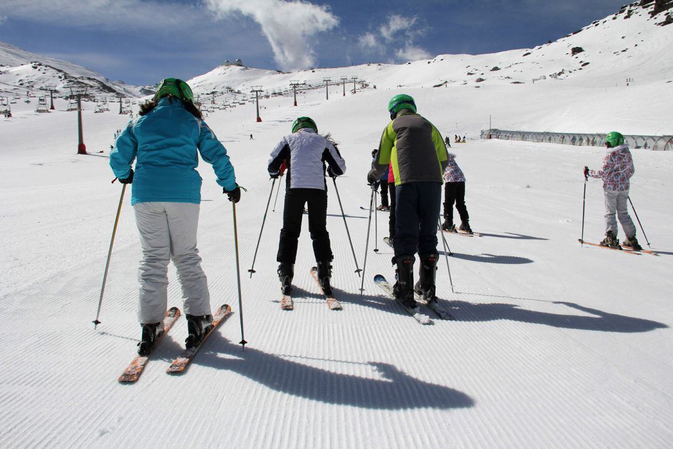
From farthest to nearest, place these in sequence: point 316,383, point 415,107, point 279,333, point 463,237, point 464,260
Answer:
1. point 463,237
2. point 464,260
3. point 415,107
4. point 279,333
5. point 316,383

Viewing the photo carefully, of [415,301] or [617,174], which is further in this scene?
[617,174]

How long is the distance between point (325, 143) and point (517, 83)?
252 feet

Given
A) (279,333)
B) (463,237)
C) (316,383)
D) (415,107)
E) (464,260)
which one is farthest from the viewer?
(463,237)

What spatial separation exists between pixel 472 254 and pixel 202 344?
461 centimetres

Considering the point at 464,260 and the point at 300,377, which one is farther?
the point at 464,260

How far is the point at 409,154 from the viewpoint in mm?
3600

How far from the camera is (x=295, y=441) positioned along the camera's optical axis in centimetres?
192

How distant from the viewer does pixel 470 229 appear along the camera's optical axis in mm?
7785

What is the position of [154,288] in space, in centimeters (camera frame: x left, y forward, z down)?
(133, 273, 47)

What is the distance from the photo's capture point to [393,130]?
3758 millimetres

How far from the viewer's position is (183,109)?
2.79 metres

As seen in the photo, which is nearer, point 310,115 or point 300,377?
point 300,377

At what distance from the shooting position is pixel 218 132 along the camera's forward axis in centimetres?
4722

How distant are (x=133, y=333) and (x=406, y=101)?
3395 millimetres

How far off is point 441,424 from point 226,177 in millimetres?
2206

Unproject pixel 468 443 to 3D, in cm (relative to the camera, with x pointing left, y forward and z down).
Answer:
(-68, 192, 113)

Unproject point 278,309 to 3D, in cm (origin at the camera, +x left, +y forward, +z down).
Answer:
(59, 376, 86)

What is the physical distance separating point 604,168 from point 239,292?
21.8 feet

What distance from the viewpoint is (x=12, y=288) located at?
3.90 meters

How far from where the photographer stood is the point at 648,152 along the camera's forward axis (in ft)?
69.3

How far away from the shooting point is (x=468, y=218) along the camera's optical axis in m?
8.80

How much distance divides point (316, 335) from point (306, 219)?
21.7 feet
